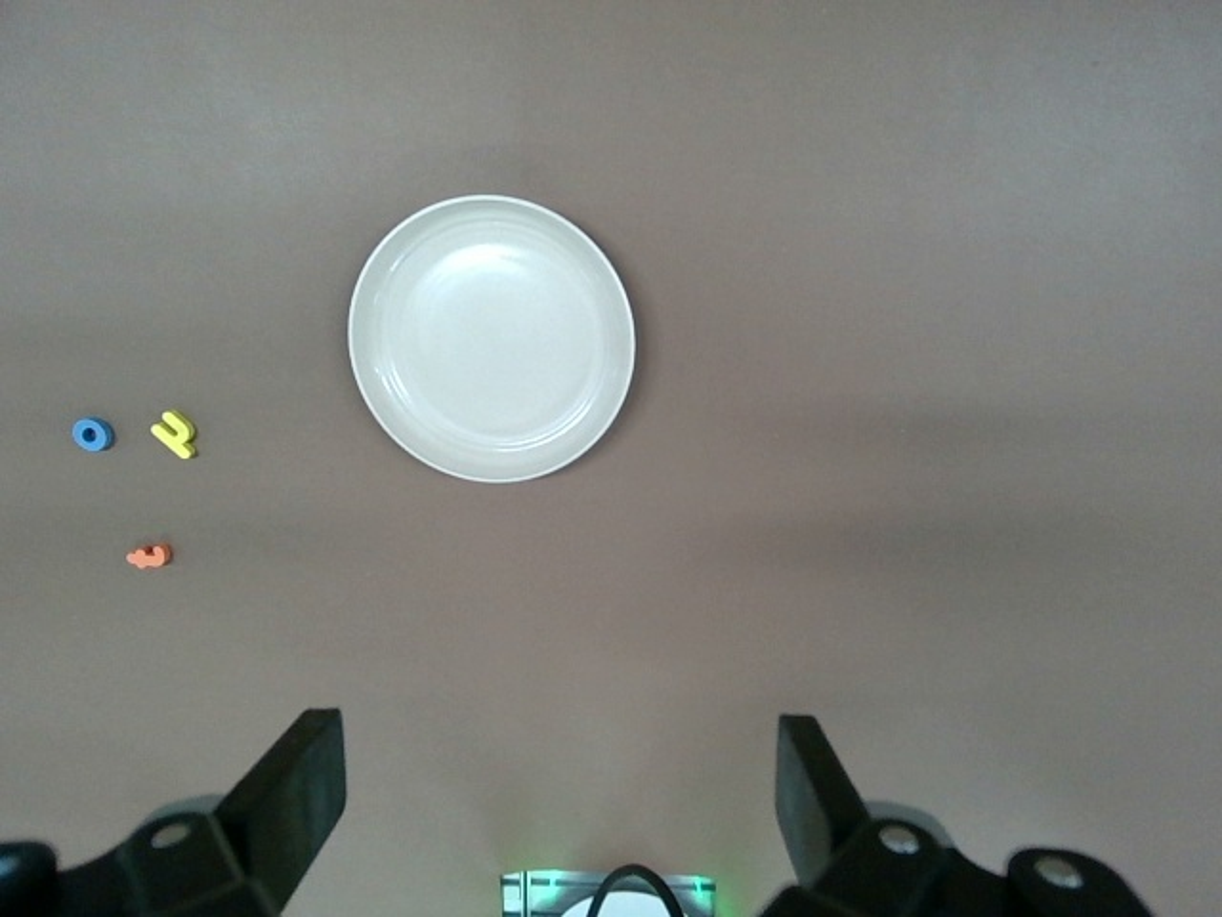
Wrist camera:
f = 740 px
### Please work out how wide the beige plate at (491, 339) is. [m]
About 0.201 meters

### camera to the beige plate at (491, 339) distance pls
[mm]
About 531 millimeters

